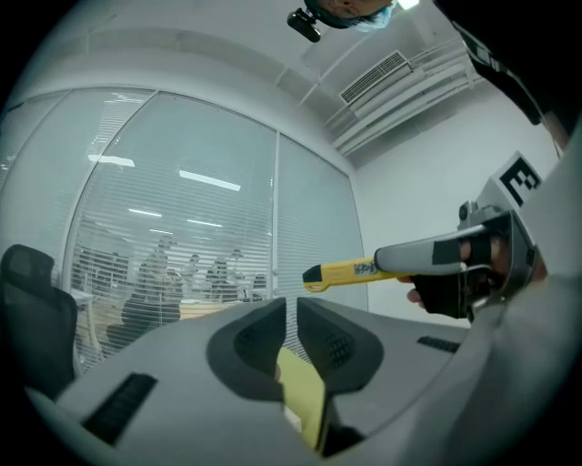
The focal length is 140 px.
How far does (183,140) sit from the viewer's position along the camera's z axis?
588mm

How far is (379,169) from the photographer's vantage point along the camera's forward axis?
1518mm

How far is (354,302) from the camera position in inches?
42.14

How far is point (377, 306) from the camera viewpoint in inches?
44.11

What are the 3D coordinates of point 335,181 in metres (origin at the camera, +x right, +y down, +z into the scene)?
(0.456, -0.531, 1.380)

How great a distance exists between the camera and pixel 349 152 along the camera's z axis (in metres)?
1.666

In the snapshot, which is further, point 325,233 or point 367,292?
point 367,292

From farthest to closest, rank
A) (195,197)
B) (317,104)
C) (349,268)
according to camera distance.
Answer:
(317,104)
(195,197)
(349,268)

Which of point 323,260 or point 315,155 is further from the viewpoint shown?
point 315,155

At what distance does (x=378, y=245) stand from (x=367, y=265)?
4.690 feet

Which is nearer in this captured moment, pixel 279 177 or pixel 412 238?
pixel 279 177

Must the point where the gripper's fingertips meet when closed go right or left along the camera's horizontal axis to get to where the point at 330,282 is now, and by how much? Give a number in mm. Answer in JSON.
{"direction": "right", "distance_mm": 38}

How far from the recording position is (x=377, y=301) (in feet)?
3.720

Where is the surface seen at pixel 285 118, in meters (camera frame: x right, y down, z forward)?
(-0.066, -1.194, 1.214)

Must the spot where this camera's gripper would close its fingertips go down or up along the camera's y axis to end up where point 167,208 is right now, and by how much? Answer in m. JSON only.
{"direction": "up", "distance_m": 0.157}

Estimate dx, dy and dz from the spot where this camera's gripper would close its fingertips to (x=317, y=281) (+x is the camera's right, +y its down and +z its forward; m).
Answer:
(0.024, 0.010, 0.055)

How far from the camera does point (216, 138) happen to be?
0.720m

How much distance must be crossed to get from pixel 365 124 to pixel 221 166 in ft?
5.509

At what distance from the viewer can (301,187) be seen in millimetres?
1038

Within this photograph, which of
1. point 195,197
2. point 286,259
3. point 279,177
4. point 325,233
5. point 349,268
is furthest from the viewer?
point 325,233

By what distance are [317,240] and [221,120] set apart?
1140 millimetres

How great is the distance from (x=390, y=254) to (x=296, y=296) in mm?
754

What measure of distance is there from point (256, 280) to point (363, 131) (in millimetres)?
2018

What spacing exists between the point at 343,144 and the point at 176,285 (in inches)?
86.49

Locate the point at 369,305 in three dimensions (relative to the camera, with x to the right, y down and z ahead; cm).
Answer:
(78.0, 74.7, 117.9)

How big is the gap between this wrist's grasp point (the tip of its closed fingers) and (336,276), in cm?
6.2

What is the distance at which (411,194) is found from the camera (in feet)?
3.788
